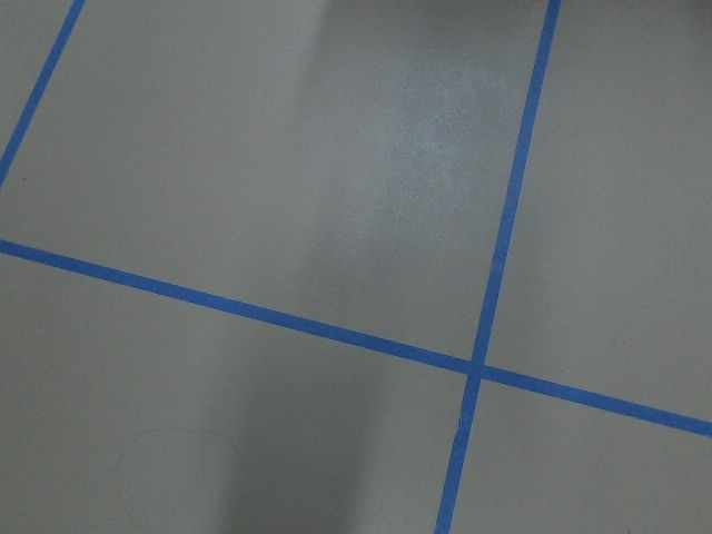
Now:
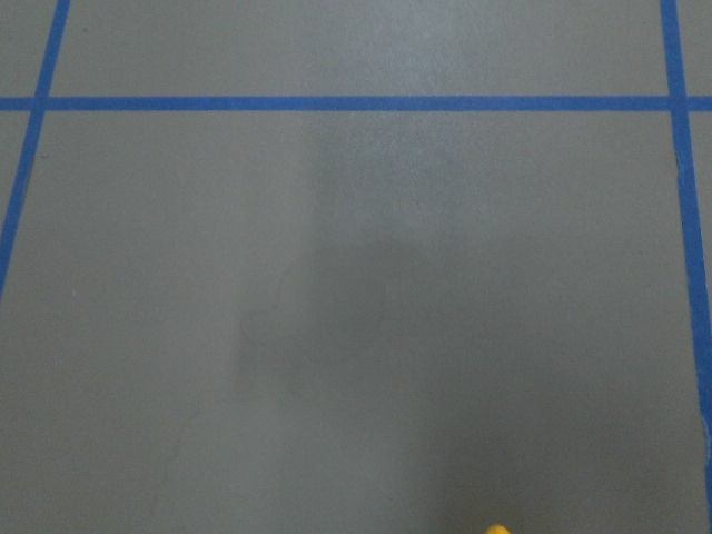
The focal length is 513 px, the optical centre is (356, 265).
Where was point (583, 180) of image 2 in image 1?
[381, 419]
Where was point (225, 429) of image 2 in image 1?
out of view
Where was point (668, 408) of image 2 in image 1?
out of view
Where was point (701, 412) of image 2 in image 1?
out of view
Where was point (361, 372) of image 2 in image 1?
out of view
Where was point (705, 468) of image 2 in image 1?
out of view
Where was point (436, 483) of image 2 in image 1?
out of view
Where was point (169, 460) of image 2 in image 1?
out of view
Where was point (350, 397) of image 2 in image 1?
out of view
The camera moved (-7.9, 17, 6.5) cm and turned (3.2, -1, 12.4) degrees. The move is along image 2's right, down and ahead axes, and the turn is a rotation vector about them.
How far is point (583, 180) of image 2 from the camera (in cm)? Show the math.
Match in image 1: (381, 419)
Lens distortion: small
Corrected for the turn = (381, 419) rotated by (-3.2, 1, -12.4) degrees = (427, 441)
Disparity in y = 441 − 180 = 261 px
Pixels from centre = 441 − 265 = 176 px
Depth = (focal length × move down − pixels from centre × move ahead) ÷ disparity = (513 × 17 − 176 × 6.5) ÷ 261 = (8721 − 1144) ÷ 261 = 7577 ÷ 261 = 29.0 cm
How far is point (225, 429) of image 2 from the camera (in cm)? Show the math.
Match in image 1: out of view, so can't triangulate
Depth ≈ 27.3 cm
